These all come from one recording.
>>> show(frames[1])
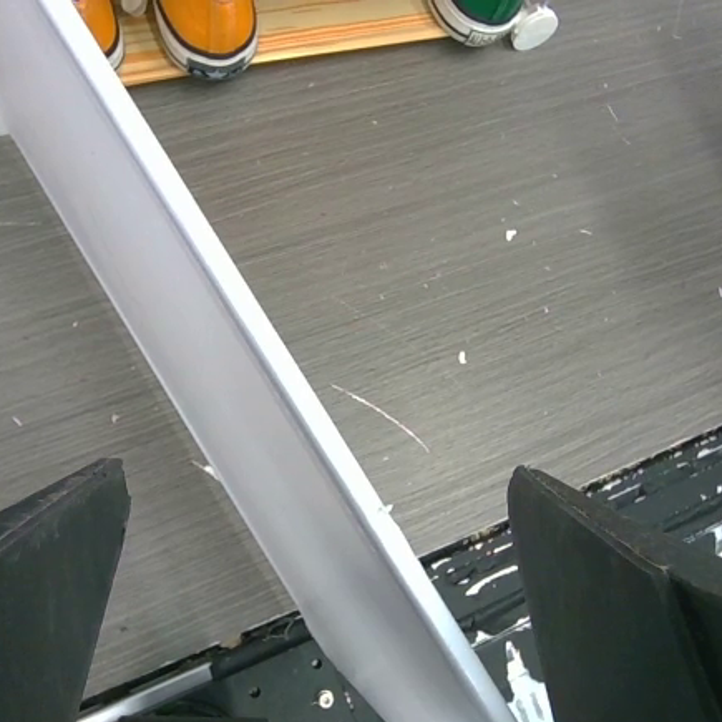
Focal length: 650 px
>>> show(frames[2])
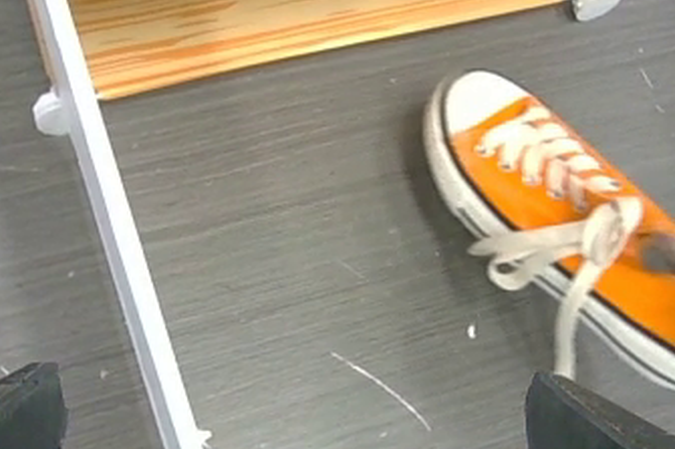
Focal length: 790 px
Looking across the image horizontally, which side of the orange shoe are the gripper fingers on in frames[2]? Left
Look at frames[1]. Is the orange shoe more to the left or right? Left
